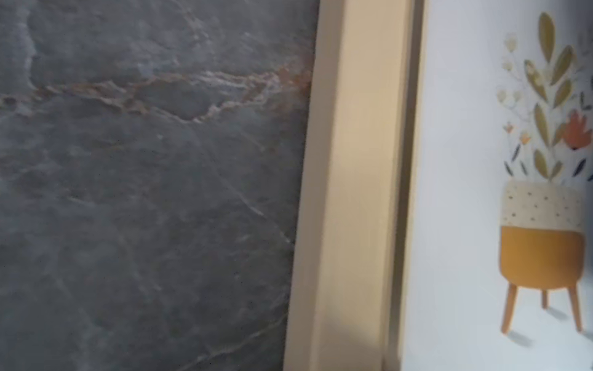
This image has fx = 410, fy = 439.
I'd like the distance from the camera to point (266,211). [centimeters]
10.4 cm
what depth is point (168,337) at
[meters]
0.098 m
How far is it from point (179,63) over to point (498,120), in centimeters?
8.7 cm
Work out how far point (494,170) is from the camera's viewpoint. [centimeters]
11.4 cm
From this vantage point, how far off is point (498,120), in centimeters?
11.4 cm
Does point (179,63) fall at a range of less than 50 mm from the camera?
no
